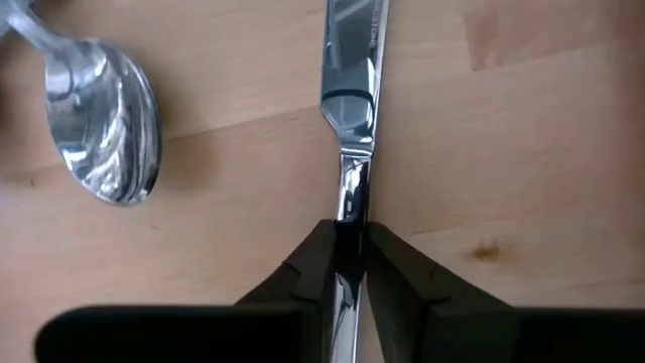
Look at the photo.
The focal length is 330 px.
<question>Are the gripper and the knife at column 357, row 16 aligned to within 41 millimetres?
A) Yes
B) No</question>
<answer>B) No</answer>
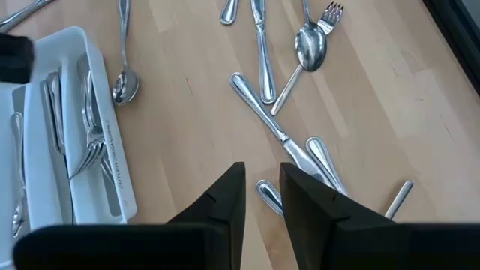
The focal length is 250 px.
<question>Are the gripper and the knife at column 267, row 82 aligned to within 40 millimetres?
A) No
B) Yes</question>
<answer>B) Yes</answer>
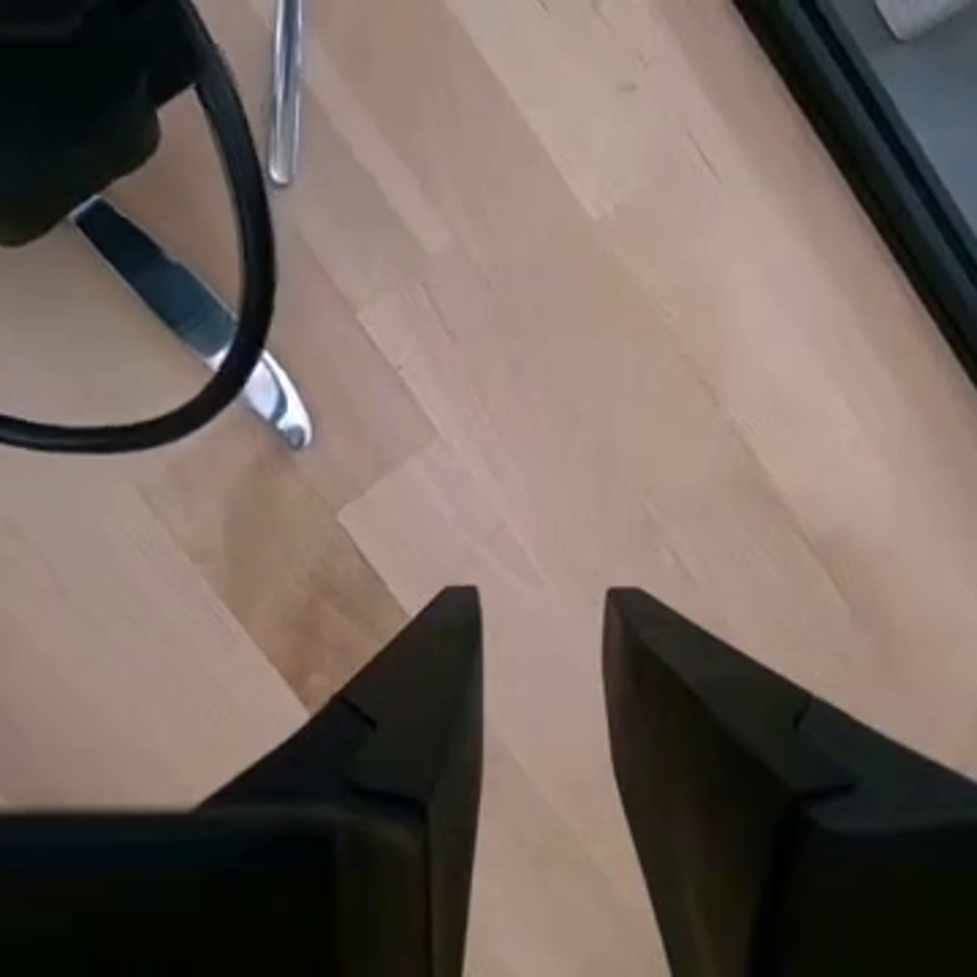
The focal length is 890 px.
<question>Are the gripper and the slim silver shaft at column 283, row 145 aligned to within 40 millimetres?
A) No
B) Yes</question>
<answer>A) No</answer>
